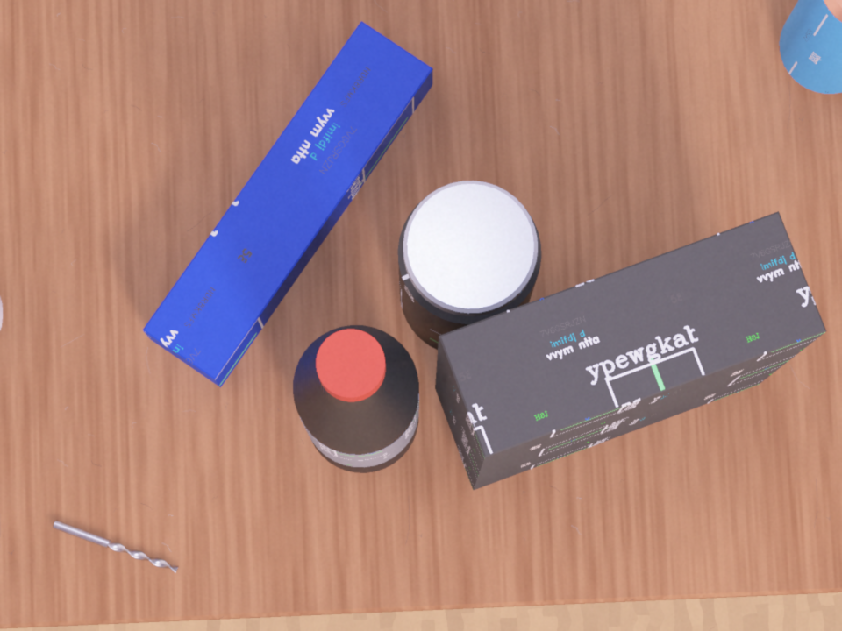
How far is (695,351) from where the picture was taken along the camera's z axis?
40.55 inches

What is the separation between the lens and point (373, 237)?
1.249 meters

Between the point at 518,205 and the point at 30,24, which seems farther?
the point at 30,24

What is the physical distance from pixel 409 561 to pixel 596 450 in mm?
116

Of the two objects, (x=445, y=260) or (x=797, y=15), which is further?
(x=797, y=15)

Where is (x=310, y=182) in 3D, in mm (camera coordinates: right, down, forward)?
(-58, -70, 1214)

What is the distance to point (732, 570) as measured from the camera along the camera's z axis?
1223 millimetres

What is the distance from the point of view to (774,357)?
1071 mm

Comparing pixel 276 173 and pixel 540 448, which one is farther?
pixel 276 173

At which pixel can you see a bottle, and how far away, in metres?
[358, 398], 1.010 metres

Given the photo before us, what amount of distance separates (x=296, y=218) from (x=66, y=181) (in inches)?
5.33

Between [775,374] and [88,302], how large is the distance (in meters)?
0.370

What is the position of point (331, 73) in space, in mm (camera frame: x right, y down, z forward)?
(-47, -128, 1222)

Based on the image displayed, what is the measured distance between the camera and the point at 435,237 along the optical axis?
3.608ft

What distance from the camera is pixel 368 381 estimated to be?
3.296ft

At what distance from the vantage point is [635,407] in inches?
41.90

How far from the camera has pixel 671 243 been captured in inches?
49.15

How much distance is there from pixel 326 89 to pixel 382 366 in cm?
26.0
